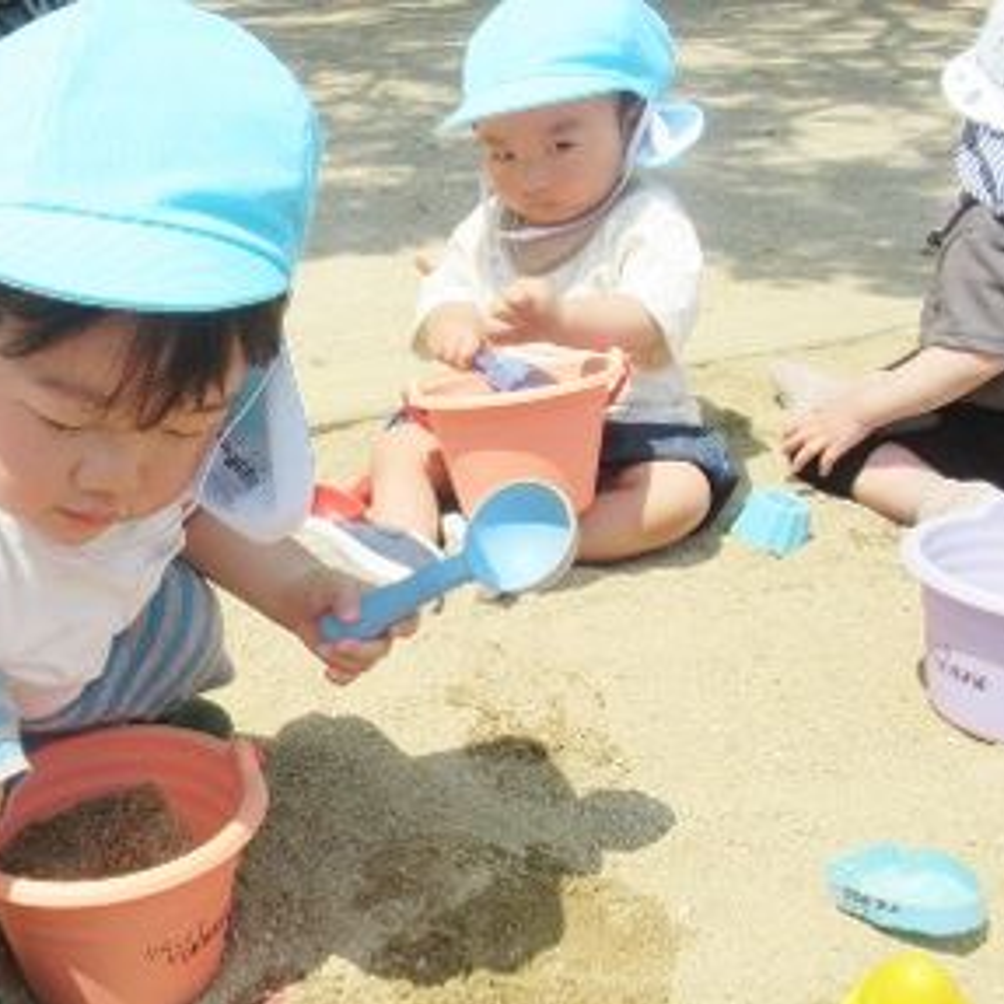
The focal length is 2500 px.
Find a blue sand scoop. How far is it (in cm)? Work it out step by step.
Pixel: (488, 557)
Opposite edges: (327, 638), (571, 508)
Size in pixels = √((571 − 327)² + (638 − 508)²) = 276 px
Physical size ≈ 16.7 cm
Depth = focal length × physical size ÷ size in pixels = 2500 × 16.7 ÷ 276 = 151.3 cm
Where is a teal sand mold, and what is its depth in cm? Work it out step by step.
Pixel: (907, 890)
Opposite edges: (827, 872), (984, 907)
Size in pixels = √((984 − 827)² + (907 − 872)²) = 161 px
Physical size ≈ 9.7 cm
Depth = focal length × physical size ÷ size in pixels = 2500 × 9.7 ÷ 161 = 150.6 cm
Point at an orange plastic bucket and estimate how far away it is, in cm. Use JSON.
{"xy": [134, 911], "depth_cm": 137.3}
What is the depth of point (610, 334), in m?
1.963
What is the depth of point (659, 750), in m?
1.697
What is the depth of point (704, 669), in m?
1.791
